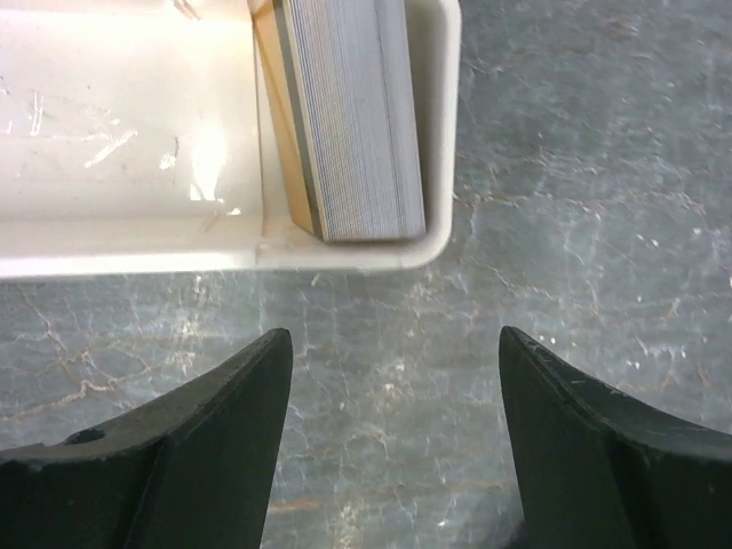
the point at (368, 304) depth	25.0 cm
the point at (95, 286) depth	23.1 cm
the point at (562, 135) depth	23.6 cm
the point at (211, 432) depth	8.6 cm
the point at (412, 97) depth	17.0 cm
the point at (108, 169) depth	21.2 cm
